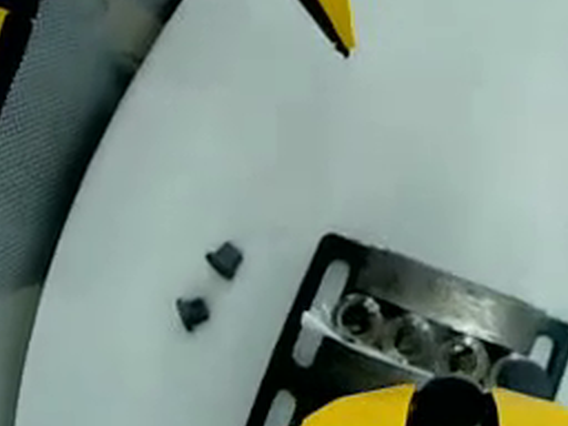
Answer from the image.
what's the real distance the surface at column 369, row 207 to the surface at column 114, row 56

approximately 8.4 inches

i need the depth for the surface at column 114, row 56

approximately 12.3 inches

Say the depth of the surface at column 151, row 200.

approximately 10.8 inches

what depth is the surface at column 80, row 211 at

approximately 11.3 inches

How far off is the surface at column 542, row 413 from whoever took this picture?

approximately 3.2 inches

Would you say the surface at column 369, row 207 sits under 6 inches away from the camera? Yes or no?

no

